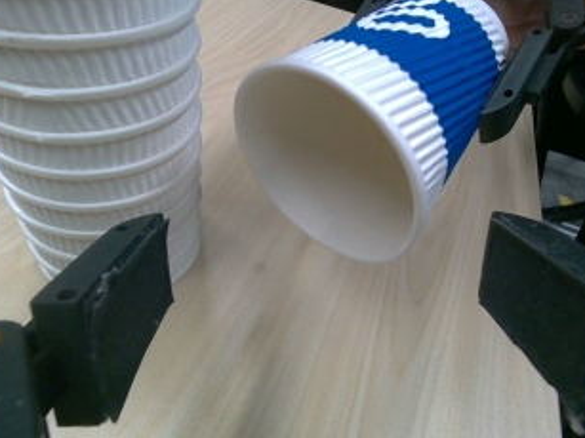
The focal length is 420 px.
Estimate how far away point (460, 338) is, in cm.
20.2
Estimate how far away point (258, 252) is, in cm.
22.1
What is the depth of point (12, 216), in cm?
21.3
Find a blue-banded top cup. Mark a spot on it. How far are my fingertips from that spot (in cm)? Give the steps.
Where the fingertips would meet: at (321, 237), depth ≈ 11.4 cm
Blue-banded top cup: at (357, 109), depth ≈ 12.0 cm
Forward = object depth - fingertip depth = 12.0 - 11.4 = 0.6 cm
Right of the fingertips ≈ 1.1 cm
Down from the fingertips ≈ -3.7 cm
Distance = √(forward² + right² + down²) = √(0.6² + 1.1² + (-3.7)²) = 3.9 cm
